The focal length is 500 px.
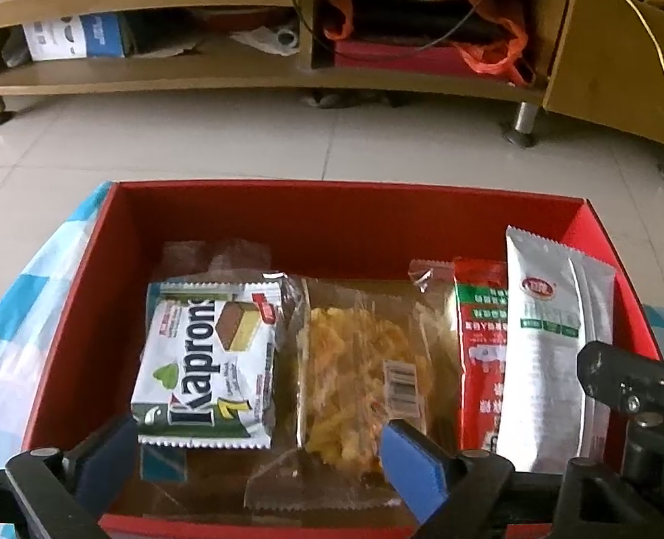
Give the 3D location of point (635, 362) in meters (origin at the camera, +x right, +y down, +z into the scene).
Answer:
(0.088, 0.024, 0.124)

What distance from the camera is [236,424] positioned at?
7.17 inches

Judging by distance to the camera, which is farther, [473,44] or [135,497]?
[473,44]

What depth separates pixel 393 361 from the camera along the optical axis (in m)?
0.225

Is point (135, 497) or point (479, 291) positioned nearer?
point (135, 497)

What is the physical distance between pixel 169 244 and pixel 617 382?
242 mm

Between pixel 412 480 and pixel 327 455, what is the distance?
3.09 inches

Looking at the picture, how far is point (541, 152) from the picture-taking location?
889 mm

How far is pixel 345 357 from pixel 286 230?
95 millimetres

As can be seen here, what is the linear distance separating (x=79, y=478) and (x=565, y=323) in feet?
0.670

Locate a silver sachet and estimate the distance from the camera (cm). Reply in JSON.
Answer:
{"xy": [544, 359], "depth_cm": 20.5}

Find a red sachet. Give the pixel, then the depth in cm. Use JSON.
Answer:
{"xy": [481, 354], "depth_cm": 22.0}

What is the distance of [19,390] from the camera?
240 millimetres

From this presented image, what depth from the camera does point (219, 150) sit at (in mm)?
831

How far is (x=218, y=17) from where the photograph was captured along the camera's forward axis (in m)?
0.877

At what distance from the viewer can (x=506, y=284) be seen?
0.235m

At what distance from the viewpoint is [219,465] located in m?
0.191

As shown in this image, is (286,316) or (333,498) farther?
(286,316)

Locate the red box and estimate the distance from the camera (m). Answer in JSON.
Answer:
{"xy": [344, 214], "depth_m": 0.277}

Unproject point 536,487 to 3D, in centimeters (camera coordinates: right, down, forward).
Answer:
(4.2, 4.2, 8.8)
